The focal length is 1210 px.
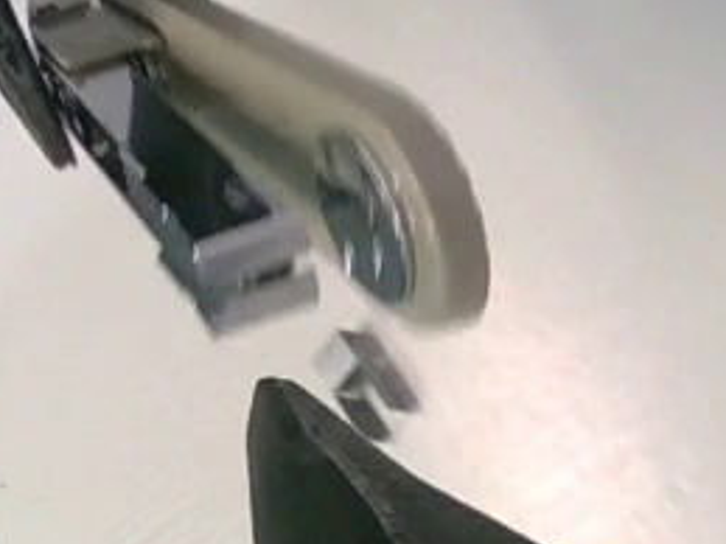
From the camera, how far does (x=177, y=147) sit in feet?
0.709

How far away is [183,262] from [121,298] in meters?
0.249

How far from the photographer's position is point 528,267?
1.012ft

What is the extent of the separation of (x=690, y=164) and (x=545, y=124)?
4.0 centimetres

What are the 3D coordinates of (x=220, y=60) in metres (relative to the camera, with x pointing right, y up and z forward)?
(-0.026, 0.039, 0.220)

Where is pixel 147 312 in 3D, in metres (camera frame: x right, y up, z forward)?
(-0.076, -0.014, 0.419)

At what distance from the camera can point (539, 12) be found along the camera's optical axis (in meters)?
0.317

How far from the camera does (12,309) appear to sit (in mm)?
489

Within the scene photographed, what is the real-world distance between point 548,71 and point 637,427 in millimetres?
90

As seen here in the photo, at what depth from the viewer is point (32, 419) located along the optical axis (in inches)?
18.24

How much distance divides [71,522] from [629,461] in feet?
0.745

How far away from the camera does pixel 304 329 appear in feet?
1.185

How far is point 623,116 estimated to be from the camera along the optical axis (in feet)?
0.974

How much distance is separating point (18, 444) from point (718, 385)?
0.950 ft

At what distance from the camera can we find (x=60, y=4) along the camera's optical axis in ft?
0.909

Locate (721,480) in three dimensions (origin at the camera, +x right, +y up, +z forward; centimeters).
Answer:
(7.0, -4.2, 26.8)

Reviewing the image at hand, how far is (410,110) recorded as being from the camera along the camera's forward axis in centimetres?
17.6

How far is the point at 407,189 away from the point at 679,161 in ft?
0.429
